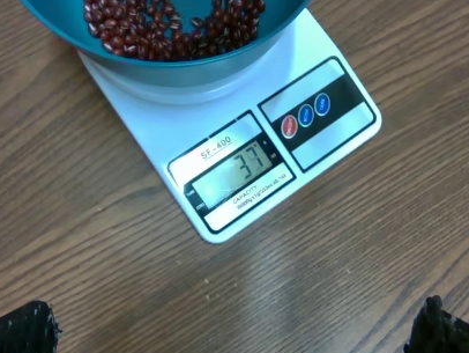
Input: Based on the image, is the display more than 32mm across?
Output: no
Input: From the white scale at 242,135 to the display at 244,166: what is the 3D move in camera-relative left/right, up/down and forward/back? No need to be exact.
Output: right by 2mm, then down by 20mm, then back by 1mm
